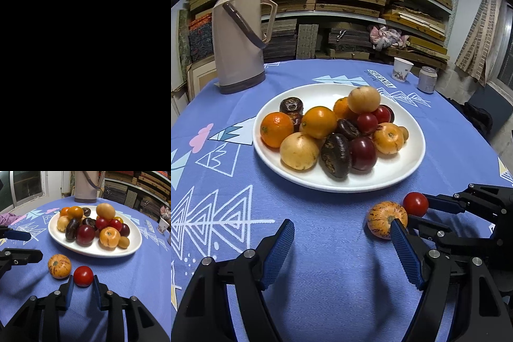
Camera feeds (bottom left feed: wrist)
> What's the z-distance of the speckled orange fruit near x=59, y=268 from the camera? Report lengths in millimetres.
About 111 mm.
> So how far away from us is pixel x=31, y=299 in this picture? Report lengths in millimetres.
Roughly 58 mm from the viewpoint.
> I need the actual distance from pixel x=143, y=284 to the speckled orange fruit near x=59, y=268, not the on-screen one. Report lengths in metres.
Best guess: 0.163 m.
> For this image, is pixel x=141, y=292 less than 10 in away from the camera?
Yes.
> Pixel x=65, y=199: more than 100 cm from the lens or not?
No.
